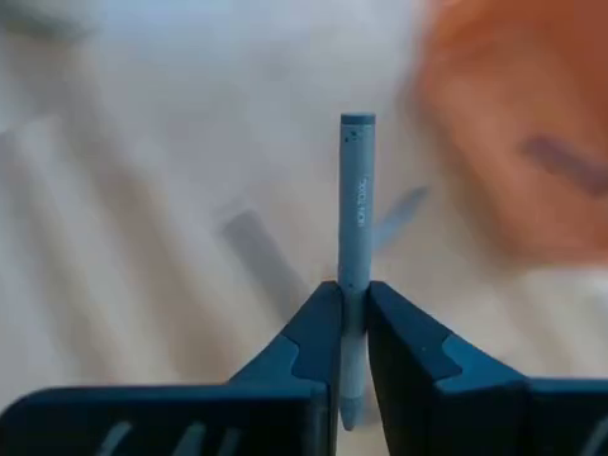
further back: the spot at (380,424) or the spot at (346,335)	spot at (380,424)
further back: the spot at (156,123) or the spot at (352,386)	spot at (156,123)
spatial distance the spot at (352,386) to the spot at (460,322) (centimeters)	20.0
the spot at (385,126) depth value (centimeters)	30.5
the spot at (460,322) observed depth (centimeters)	27.8
